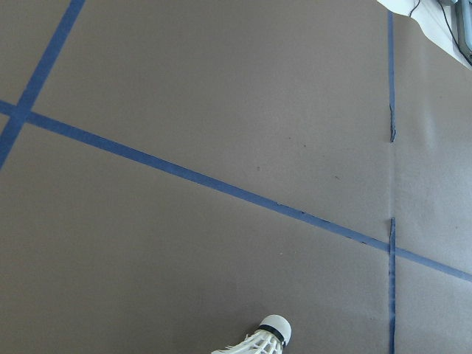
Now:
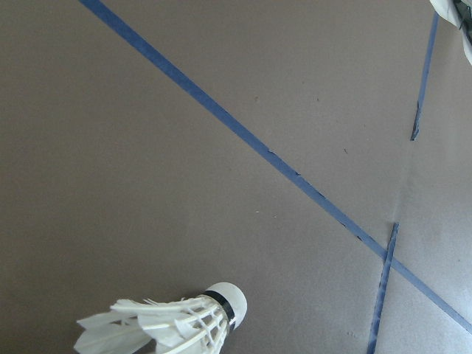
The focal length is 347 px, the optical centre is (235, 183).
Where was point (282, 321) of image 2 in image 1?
[319, 326]
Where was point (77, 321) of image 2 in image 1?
out of view
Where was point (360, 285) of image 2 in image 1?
[373, 279]
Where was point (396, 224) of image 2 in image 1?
[392, 219]
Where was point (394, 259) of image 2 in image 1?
[397, 248]
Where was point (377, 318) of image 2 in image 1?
[393, 299]
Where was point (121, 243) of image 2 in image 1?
[198, 310]
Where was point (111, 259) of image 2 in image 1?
[196, 323]
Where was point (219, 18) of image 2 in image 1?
[215, 118]
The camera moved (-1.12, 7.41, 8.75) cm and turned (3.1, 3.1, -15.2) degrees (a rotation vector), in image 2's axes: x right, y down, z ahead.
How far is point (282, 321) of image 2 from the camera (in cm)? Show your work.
Match in image 1: (319, 326)
Lens distortion: small
Without the rotation = (319, 326) rotated by (-3.1, -3.1, 15.2) degrees = (258, 362)
Disparity in y = 362 - 321 = 41 px
Pixels from centre = 362 - 183 = 179 px
Depth = (focal length * move down - pixels from centre * move ahead) / disparity = (347 * 7.41 - 179 * 8.75) / 41 = (2571.27 - 1566.25) / 41 = 1005.02 / 41 = 24.5 cm
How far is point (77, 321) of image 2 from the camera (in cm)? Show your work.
Match in image 1: out of view, so can't triangulate
Depth ≈ 17.3 cm
